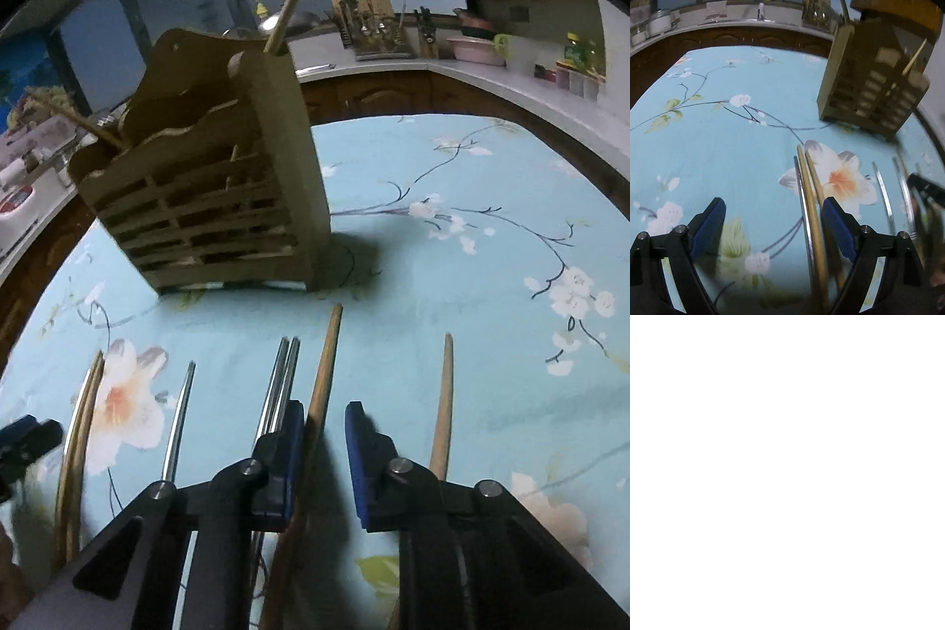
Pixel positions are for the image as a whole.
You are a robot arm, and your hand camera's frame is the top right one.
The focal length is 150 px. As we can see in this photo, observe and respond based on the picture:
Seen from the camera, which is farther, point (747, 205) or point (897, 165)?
point (897, 165)

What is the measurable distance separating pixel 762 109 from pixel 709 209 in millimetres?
147

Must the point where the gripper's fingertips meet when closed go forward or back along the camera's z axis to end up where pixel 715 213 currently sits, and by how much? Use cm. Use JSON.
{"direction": "back", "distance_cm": 3.9}

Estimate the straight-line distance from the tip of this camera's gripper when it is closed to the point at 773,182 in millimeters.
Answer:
14

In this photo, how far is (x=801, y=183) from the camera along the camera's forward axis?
0.14 meters

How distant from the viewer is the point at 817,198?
13.5cm

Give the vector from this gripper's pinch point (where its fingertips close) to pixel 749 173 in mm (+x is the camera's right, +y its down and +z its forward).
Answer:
(-22, -21, 5)

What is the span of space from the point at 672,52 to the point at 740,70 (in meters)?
1.19

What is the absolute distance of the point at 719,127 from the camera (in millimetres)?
159

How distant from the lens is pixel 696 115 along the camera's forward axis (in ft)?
0.54

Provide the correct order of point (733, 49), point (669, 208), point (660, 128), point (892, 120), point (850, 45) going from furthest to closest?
point (733, 49) > point (892, 120) > point (660, 128) > point (850, 45) > point (669, 208)

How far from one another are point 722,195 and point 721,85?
188 millimetres

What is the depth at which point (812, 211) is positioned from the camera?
12.6 centimetres

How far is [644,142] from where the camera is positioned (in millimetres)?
122

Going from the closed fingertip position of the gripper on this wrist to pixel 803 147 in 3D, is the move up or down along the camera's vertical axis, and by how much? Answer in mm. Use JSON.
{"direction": "up", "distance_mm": 48}

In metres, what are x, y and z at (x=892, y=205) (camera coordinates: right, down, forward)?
(0.135, 0.059, 0.149)

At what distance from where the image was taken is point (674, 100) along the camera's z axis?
17.3 centimetres

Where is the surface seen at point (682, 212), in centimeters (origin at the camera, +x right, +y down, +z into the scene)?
(-8.8, 4.7, 9.7)

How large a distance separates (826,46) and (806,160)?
47.38 inches

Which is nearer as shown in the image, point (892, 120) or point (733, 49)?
point (892, 120)

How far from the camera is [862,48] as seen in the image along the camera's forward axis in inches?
4.55

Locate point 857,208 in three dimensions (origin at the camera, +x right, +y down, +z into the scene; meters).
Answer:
(0.073, 0.052, 0.137)

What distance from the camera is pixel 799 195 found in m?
0.13

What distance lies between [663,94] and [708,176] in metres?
0.20

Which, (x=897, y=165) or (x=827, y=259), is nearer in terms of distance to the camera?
(x=827, y=259)

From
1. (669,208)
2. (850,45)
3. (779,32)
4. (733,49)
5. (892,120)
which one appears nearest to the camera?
(669,208)

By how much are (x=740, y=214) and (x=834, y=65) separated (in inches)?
7.69
